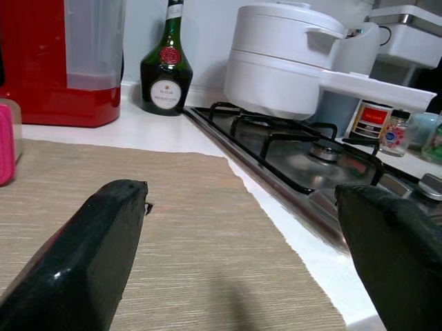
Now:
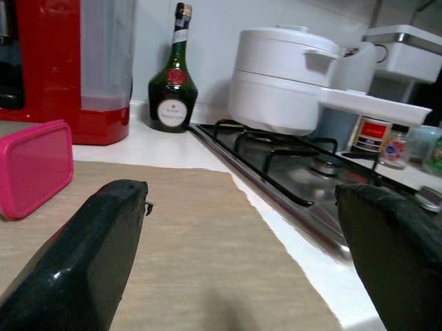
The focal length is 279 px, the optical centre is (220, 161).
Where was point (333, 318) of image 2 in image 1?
[336, 314]
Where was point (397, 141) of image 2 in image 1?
[397, 128]
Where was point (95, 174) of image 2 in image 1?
[82, 158]
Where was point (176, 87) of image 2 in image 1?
[170, 67]
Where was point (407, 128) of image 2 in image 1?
[408, 114]
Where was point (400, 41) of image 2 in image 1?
[404, 22]
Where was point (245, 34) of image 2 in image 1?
[244, 10]
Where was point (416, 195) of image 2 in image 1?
[419, 183]
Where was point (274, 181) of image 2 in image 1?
[272, 167]
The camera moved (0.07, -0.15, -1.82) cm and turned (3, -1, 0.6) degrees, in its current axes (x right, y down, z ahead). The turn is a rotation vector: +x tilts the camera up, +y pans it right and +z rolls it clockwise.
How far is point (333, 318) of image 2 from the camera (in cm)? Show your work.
In image 1: (336, 314)
Lens distortion: small
Corrected for the turn = (336, 314) rotated by (-3, 1, -0.6) degrees = (347, 334)
Shift in y = 334 − 318 = 16 px
Pixels from centre = 334 − 161 = 173 px
Depth = (focal length × move down − pixels from centre × move ahead) ÷ shift = (279 × (-0.15) − 173 × (-1.82)) ÷ 16 = (-41.85 − (-314.86)) ÷ 16 = 273.01 ÷ 16 = 17.1 cm
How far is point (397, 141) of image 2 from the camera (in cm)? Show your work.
In image 1: (397, 128)
Lens distortion: small
Corrected for the turn = (397, 128) rotated by (-3, 1, -0.6) degrees = (403, 141)
Shift in x = 403 − 397 = 6 px, too small to triangulate
Depth ≈ 62.8 cm
